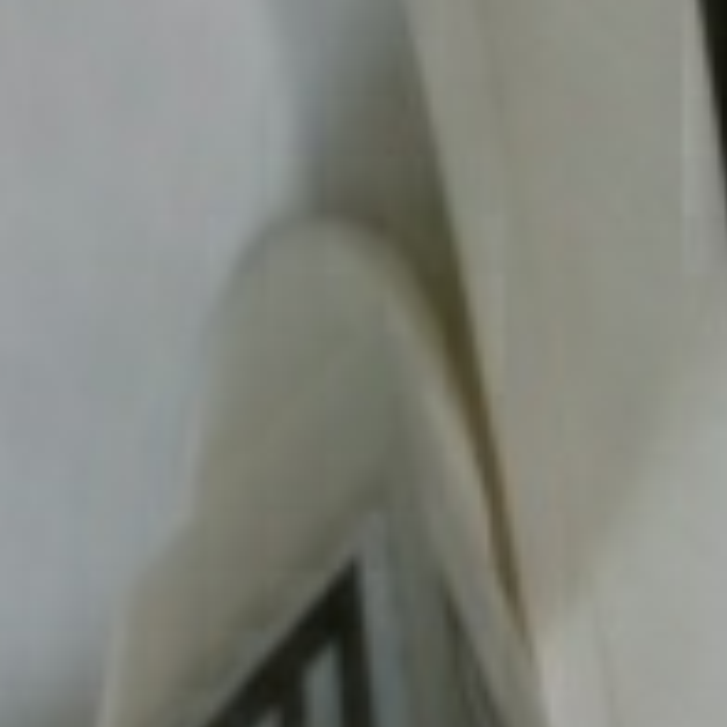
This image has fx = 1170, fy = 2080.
**Please report the distance between the lens and the spot at x=18, y=456. (in inches) Just the number.**
5.7

**How far is the spot at x=359, y=522 from me, looking through this camera? (in inches) Just the number.**
3.7

**Estimate the camera's range to the spot at x=278, y=715. (in inches) Just the number.**
3.5

**Compared with the spot at x=226, y=144, is the spot at x=396, y=448 closer to the camera?**
Yes

**How far off is the spot at x=166, y=337 from the spot at x=389, y=604? (in inches) Just the number.**
2.5

